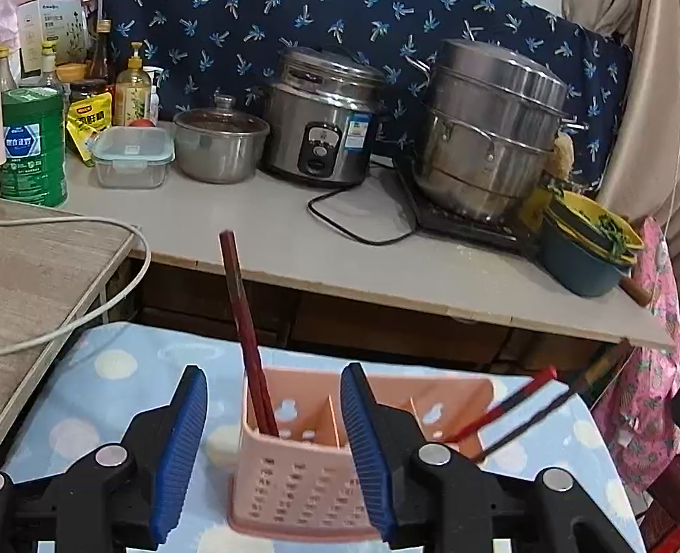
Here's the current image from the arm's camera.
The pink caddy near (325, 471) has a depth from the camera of 24.7 centimetres.
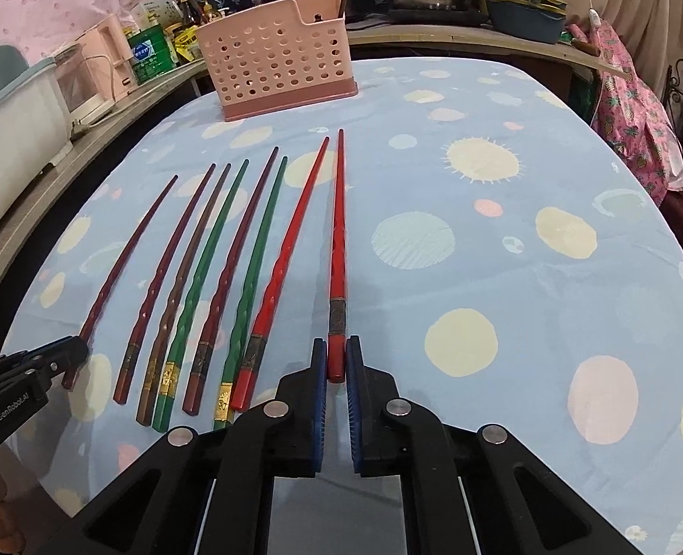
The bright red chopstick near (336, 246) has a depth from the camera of 18.0 centimetres.
